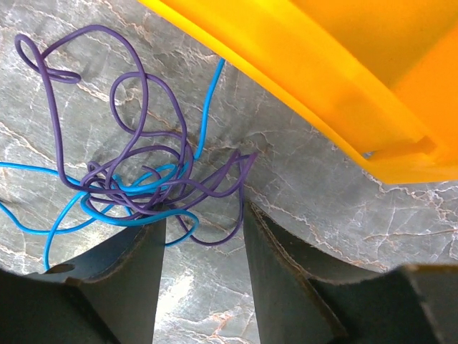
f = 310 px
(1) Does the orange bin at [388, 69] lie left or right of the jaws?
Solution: Right
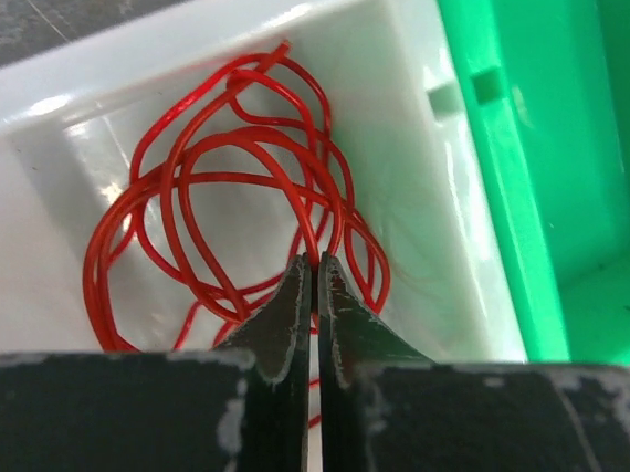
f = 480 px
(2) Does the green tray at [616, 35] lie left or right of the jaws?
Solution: Right
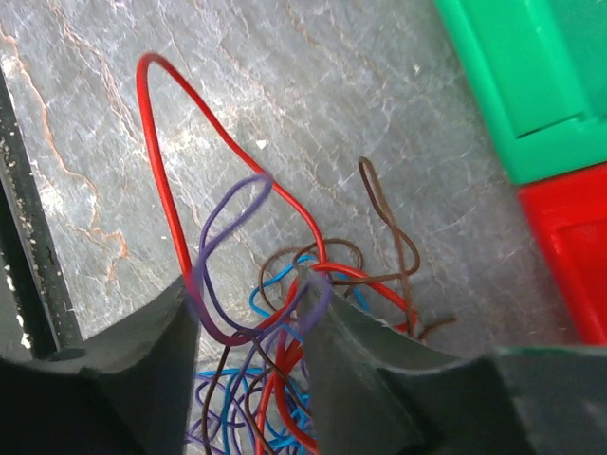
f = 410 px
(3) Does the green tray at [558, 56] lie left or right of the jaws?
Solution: Right
